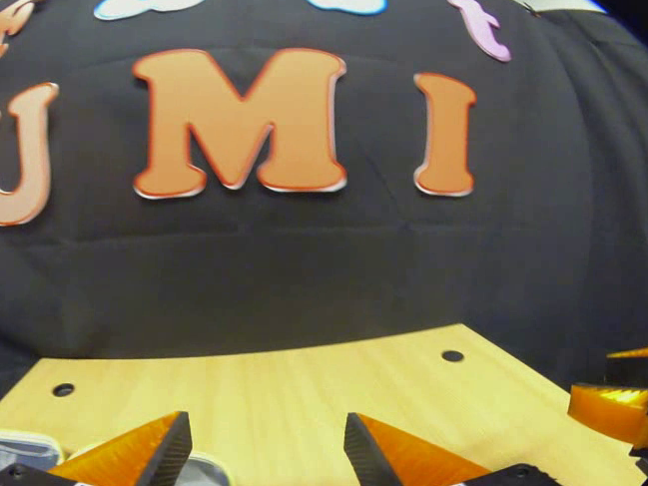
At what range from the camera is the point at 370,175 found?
61.1cm

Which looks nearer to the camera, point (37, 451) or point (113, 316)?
point (37, 451)

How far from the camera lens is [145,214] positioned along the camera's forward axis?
1.712 ft

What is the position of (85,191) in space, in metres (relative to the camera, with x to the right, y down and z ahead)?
(-0.435, -0.129, 0.470)

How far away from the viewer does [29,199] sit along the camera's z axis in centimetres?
42.4

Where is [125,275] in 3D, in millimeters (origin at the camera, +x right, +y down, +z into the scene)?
(-395, 66, 547)

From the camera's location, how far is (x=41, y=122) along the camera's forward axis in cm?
39.3

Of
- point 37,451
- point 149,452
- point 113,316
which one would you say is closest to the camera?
point 149,452

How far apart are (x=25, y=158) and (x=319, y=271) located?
664 millimetres

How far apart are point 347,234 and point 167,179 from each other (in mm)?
361

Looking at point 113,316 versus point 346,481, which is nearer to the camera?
point 346,481

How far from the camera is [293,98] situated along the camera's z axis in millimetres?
535

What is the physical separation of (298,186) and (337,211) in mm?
96

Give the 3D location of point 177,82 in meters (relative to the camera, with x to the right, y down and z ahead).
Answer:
(-0.238, -0.335, 0.457)

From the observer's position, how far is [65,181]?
1.473ft

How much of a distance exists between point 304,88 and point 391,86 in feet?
0.574

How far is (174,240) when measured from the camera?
21.86 inches

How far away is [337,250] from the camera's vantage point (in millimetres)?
635

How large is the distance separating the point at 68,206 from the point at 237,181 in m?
0.339

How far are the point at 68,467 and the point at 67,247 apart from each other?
0.613 m

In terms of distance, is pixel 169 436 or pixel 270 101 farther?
pixel 270 101

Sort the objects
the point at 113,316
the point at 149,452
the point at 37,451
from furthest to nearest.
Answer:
the point at 113,316 → the point at 37,451 → the point at 149,452

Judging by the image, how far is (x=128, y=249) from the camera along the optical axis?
53.3cm
